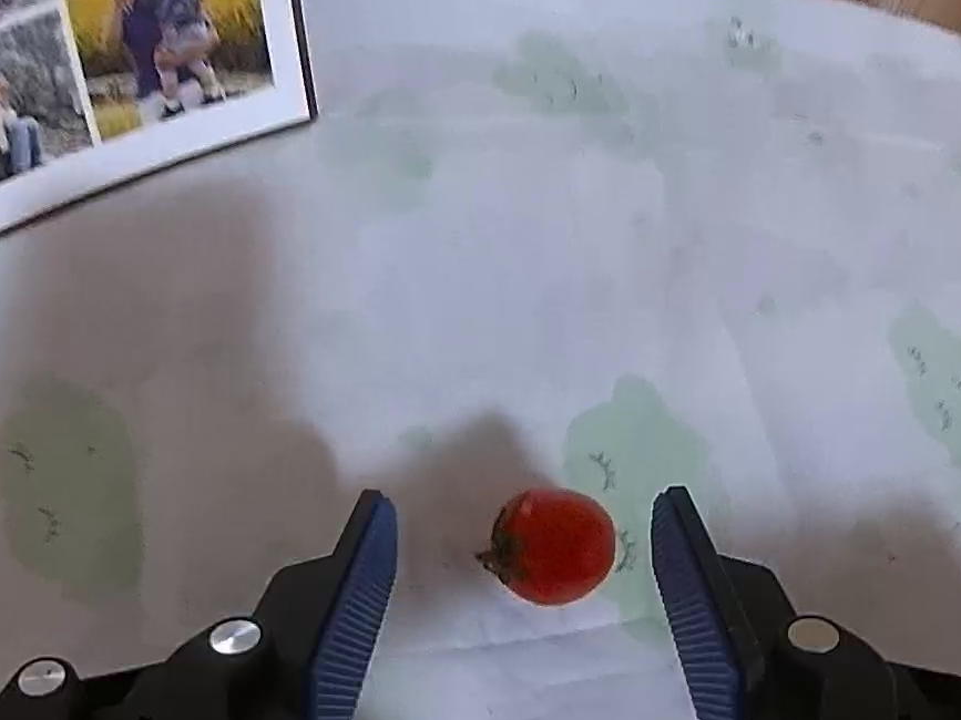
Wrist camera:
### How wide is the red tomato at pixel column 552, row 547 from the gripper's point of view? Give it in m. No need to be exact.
about 0.03 metres

